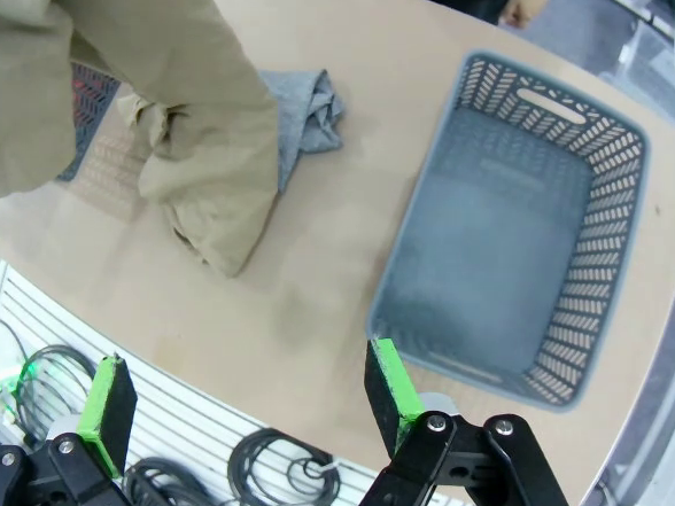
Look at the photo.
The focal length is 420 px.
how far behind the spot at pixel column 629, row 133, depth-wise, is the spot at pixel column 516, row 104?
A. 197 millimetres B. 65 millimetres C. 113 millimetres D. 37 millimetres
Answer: B
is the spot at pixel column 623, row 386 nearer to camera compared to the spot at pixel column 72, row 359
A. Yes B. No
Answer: A
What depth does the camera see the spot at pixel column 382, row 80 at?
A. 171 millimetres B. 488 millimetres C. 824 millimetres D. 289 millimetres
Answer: B
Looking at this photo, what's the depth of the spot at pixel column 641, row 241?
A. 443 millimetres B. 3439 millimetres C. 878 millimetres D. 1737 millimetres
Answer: A
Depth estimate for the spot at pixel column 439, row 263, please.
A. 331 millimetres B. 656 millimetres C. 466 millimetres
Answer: C
